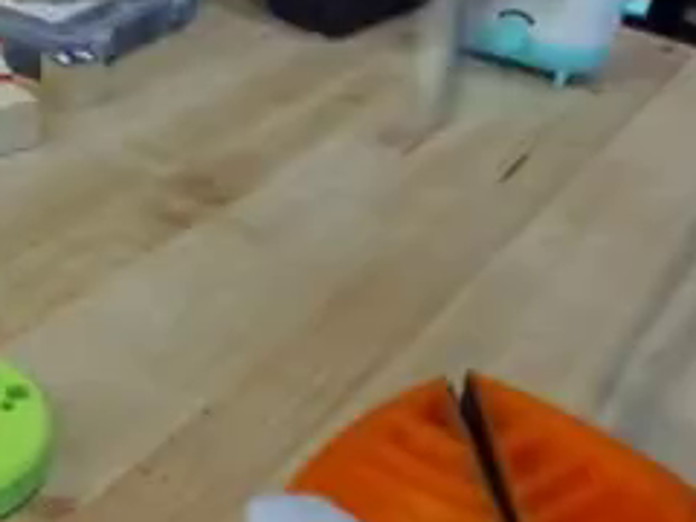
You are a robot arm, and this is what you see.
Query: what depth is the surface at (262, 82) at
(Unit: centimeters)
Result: 74.7 cm.
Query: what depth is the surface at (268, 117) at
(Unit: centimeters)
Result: 69.7 cm.
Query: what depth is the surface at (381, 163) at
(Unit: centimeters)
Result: 66.6 cm.
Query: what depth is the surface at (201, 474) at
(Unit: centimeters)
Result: 40.4 cm.
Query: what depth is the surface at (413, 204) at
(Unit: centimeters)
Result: 62.7 cm.
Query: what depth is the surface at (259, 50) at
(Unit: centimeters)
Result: 79.4 cm.
